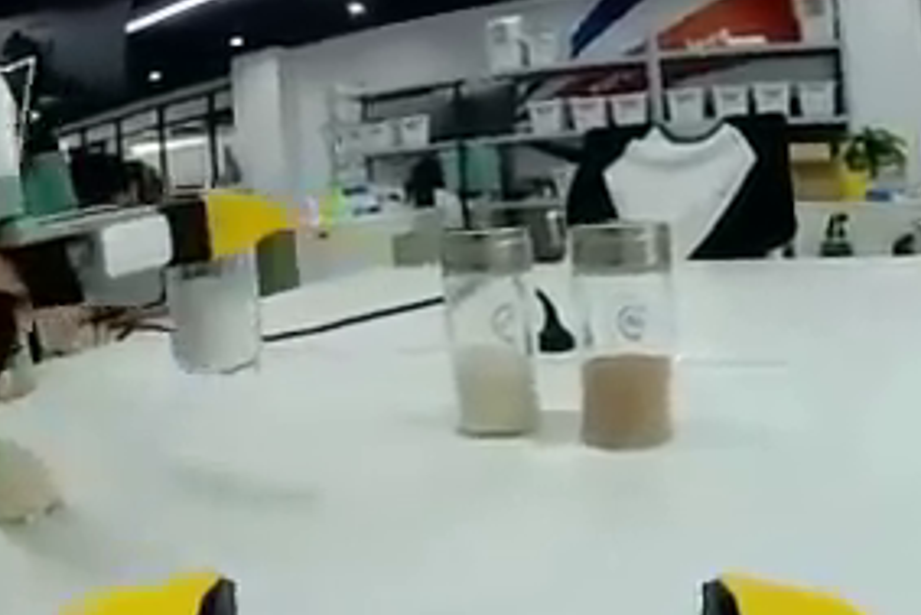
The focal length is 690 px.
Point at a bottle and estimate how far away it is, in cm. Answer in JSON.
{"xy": [623, 261], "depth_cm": 35.2}
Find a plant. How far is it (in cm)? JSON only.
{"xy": [877, 151], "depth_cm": 267.6}
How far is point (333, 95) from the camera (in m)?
5.70
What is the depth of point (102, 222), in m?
0.24
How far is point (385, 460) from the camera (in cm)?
38.1
